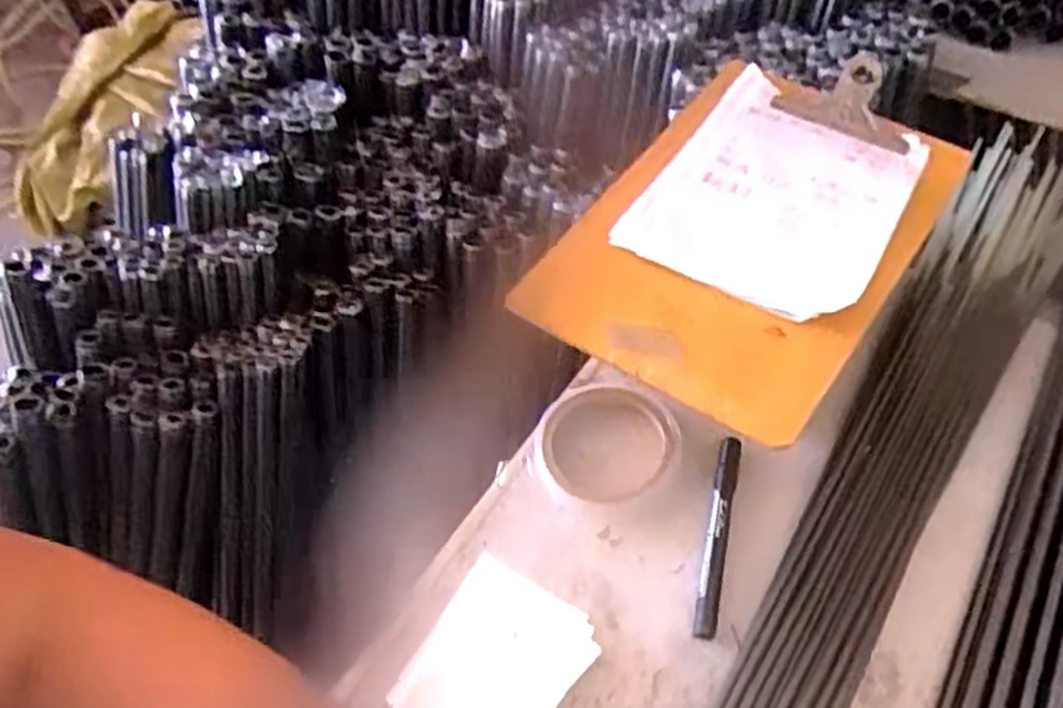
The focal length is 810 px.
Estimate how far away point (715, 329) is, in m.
0.512
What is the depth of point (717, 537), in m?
0.509
